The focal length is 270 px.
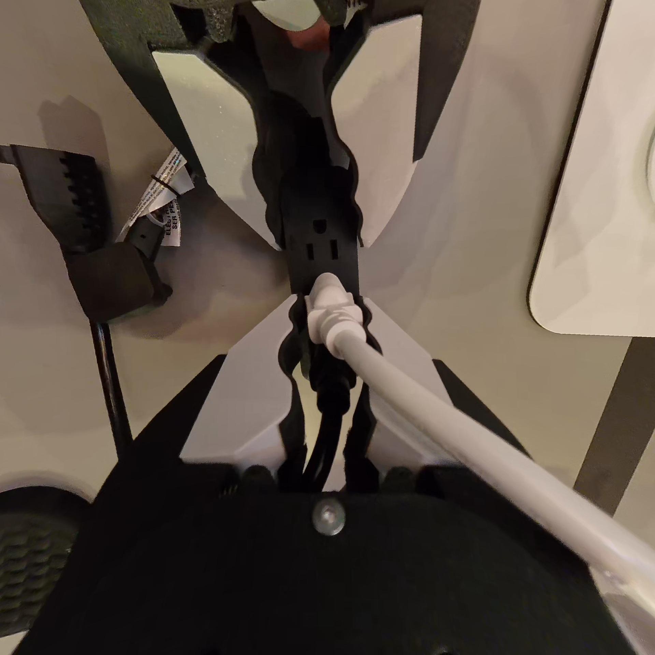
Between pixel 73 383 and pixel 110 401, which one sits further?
pixel 73 383

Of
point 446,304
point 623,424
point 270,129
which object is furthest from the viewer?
point 623,424

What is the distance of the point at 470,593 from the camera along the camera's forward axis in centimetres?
4.1

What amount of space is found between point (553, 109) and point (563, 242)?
72mm

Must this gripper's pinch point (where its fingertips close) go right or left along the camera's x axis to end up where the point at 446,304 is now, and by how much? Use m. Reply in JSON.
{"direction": "right", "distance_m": 0.078}

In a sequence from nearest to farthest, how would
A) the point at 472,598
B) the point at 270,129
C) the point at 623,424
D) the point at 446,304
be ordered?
1. the point at 472,598
2. the point at 270,129
3. the point at 446,304
4. the point at 623,424

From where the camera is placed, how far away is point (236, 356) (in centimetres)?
9.3

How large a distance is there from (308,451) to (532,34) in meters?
0.283

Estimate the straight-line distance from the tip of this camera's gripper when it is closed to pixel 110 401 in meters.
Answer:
0.140

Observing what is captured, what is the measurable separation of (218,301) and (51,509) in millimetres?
208

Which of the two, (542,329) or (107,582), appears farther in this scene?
(542,329)

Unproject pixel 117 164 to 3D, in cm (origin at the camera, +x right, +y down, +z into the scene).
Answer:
(-11.6, -9.0, 15.1)

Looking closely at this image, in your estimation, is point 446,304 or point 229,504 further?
point 446,304

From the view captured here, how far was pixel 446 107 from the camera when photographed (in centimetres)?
14.7

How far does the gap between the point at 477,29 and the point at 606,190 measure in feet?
0.370

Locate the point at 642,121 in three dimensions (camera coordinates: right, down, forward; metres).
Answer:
(0.170, -0.111, 0.148)

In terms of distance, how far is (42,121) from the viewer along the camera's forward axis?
144 millimetres

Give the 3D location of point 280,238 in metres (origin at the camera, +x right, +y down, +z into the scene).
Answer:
(-0.025, -0.048, 0.149)

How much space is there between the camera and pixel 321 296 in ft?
0.385

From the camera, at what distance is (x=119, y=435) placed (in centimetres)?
16.6

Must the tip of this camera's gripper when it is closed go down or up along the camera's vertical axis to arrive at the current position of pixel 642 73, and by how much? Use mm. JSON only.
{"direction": "up", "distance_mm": 116}

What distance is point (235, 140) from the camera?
0.319ft

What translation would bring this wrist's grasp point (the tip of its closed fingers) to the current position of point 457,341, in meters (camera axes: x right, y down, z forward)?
(0.089, 0.024, 0.037)

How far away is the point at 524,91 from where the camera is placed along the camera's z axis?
0.480 feet

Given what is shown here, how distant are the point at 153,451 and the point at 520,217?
21.0 cm

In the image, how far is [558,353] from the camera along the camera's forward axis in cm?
19.4

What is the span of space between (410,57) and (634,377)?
26.3 centimetres
